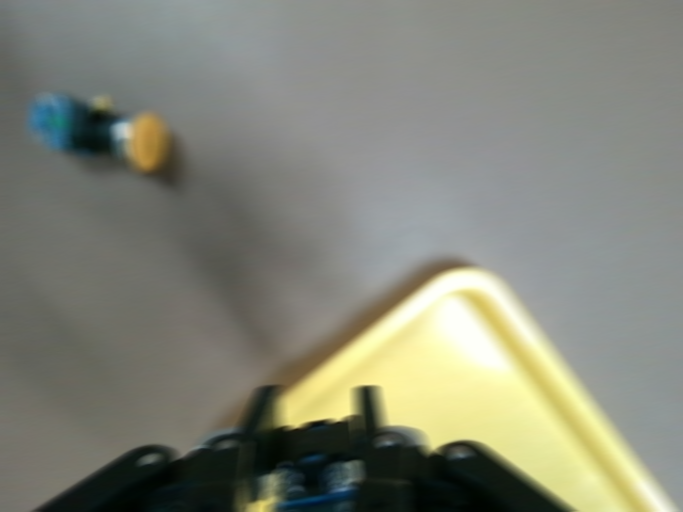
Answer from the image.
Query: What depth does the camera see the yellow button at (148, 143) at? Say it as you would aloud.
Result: two hundred seventy-seven millimetres
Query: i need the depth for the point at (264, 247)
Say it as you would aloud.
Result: three hundred twelve millimetres
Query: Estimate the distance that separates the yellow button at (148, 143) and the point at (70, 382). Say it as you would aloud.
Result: one hundred ninety-nine millimetres
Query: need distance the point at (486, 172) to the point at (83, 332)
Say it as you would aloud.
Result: three hundred thirty-two millimetres
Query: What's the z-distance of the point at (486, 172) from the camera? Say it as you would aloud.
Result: three hundred nine millimetres
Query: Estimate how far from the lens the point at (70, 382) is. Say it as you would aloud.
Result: three hundred twenty-one millimetres
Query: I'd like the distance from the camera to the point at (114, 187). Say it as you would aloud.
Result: three hundred four millimetres
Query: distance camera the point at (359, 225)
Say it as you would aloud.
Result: three hundred eleven millimetres
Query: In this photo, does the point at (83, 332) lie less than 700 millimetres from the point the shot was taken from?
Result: yes
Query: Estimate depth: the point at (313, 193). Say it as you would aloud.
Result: three hundred eight millimetres
